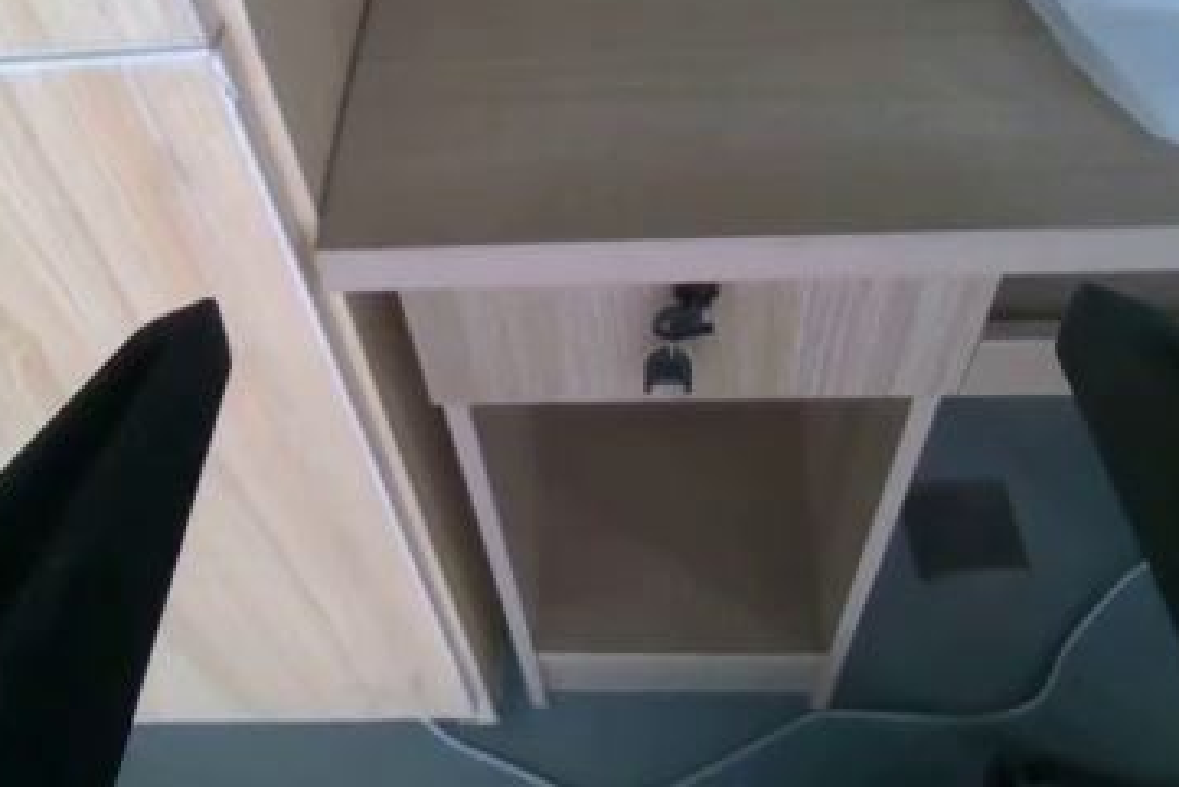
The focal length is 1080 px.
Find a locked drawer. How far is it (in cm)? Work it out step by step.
Position in the image: (811, 337)
Edge pixels: (417, 346), (978, 335)
Size in pixels = √((978 − 417)² + (346 − 335)²) = 561 px
Physical size ≈ 28.5 cm
Distance = focal length × physical size ÷ size in pixels = 1080 × 28.5 ÷ 561 = 54.9 cm
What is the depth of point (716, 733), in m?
1.04
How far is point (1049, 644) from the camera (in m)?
1.06
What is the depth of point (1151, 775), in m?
0.98
